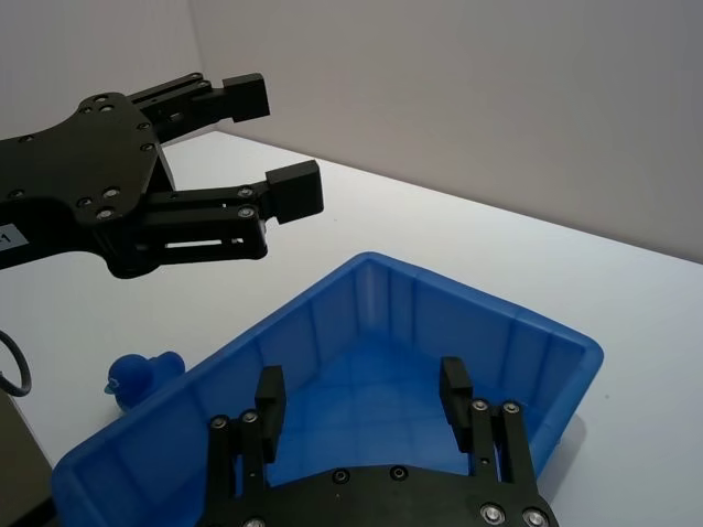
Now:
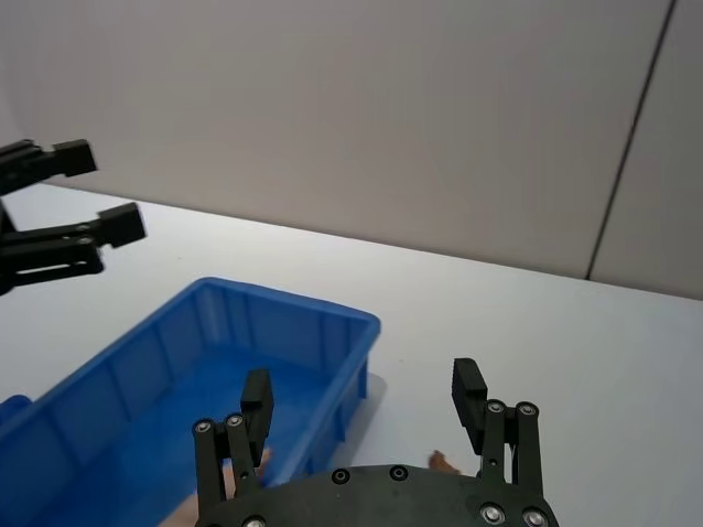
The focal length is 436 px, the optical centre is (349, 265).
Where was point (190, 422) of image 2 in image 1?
[335, 422]
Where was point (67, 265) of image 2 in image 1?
[222, 242]
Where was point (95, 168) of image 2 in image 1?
[268, 112]
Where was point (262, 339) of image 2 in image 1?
[426, 334]
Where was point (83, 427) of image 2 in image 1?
[225, 408]
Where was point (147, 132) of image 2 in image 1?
[314, 80]
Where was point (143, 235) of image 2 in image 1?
[321, 209]
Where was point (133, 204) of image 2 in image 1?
[313, 164]
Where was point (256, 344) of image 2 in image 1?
[417, 339]
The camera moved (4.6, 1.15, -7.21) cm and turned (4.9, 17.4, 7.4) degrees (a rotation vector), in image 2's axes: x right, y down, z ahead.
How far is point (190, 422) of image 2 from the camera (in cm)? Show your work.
In image 1: (335, 422)
Lens distortion: small
Corrected for the turn = (335, 422) rotated by (-4.9, -17.4, -7.4) degrees = (220, 485)
Disparity in y = 485 - 422 = 63 px
Pixels from centre = 485 - 265 = 220 px
Depth = (focal length * move down - pixels from centre * move ahead) / disparity = (436 * 1.15 - 220 * (-7.21)) / 63 = (501.4 - (-1586.2)) / 63 = 2087.6 / 63 = 33.1 cm
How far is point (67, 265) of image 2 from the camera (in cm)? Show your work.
In image 1: (222, 242)
Lens distortion: small
Corrected for the turn = (222, 242) rotated by (-4.9, -17.4, -7.4) degrees = (59, 307)
Disparity in y = 307 - 265 = 42 px
Pixels from centre = 307 - 265 = 42 px
Depth = (focal length * move down - pixels from centre * move ahead) / disparity = (436 * 1.15 - 42 * (-7.21)) / 42 = (501.4 - (-302.82)) / 42 = 804.22 / 42 = 19.1 cm
